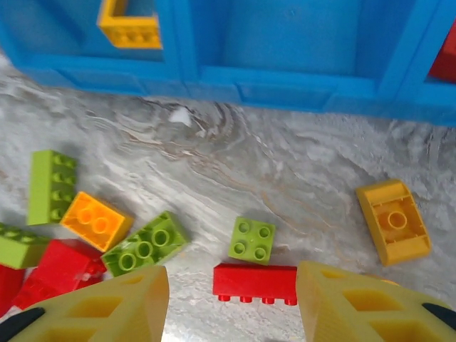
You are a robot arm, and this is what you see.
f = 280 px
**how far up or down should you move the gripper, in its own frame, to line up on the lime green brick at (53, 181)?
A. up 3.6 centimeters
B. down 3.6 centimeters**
B

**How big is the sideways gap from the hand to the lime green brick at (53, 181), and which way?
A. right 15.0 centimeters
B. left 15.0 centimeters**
B

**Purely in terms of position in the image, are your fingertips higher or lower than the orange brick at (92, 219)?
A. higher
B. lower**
B

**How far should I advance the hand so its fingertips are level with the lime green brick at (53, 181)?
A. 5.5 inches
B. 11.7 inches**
A

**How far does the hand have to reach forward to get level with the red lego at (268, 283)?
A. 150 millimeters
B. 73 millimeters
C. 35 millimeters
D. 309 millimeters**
B

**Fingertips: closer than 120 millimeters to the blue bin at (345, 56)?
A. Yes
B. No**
B

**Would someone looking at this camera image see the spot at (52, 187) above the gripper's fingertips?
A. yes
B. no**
A

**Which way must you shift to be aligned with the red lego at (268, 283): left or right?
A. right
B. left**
A

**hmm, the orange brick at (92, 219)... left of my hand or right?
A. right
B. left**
B

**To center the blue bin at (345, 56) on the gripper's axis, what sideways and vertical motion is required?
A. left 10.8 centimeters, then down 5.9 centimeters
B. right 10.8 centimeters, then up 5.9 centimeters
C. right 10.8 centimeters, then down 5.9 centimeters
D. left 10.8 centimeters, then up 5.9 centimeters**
B

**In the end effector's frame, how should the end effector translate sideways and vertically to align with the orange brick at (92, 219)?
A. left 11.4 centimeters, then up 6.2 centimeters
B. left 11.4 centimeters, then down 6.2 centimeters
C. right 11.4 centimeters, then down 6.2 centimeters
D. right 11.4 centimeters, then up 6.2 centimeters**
B

